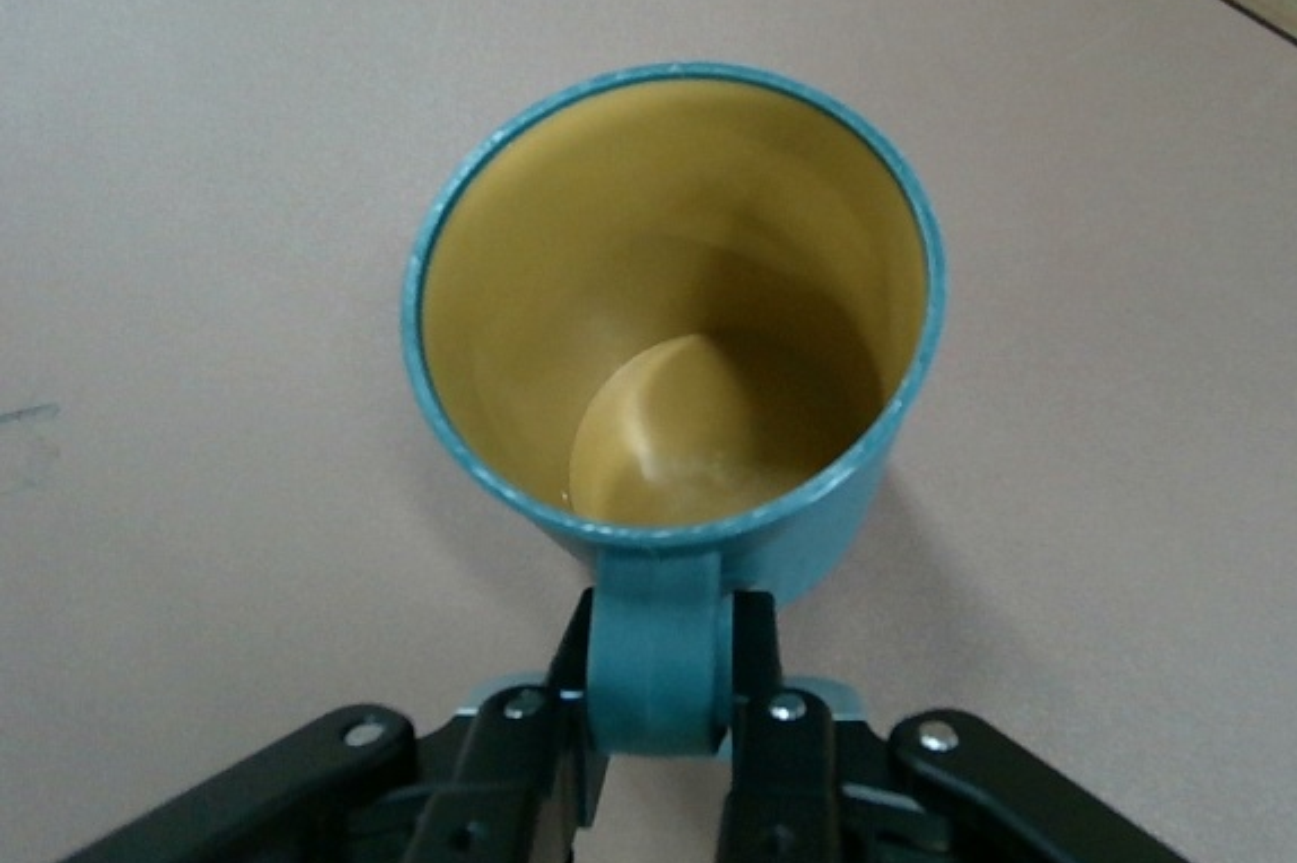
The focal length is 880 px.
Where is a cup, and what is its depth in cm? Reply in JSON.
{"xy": [674, 294], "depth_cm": 20.4}
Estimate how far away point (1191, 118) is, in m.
0.258
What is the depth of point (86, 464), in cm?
22.8
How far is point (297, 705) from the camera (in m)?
0.198
